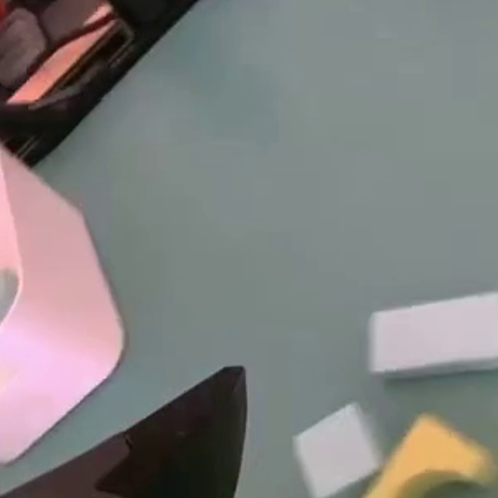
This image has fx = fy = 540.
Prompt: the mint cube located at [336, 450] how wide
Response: Roughly 3.2 cm

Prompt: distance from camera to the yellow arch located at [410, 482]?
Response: Roughly 19.8 cm

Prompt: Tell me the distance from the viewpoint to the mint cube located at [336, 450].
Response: Roughly 21.4 cm

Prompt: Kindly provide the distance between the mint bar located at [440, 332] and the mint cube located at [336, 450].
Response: Roughly 6.6 cm

